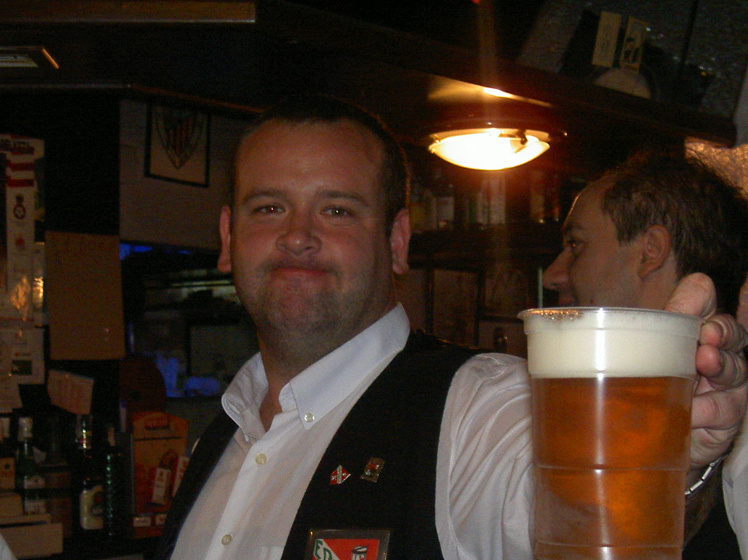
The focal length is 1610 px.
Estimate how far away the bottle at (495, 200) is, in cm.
710.0
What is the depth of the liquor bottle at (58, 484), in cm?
393.0
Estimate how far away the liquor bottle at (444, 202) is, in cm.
720.0
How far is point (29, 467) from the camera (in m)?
3.783
